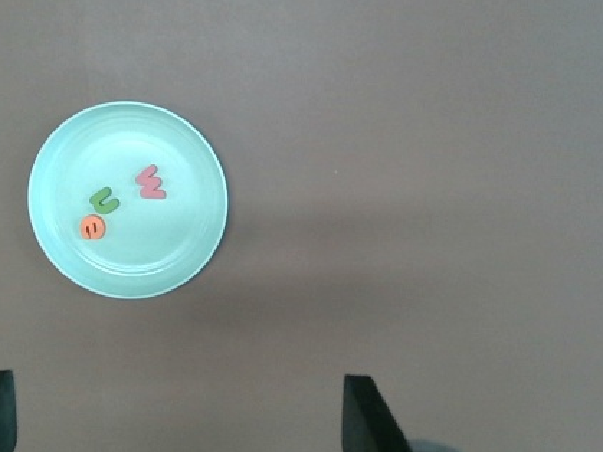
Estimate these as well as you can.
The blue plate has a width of 0.198 metres.
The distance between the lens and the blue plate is 0.570 metres.
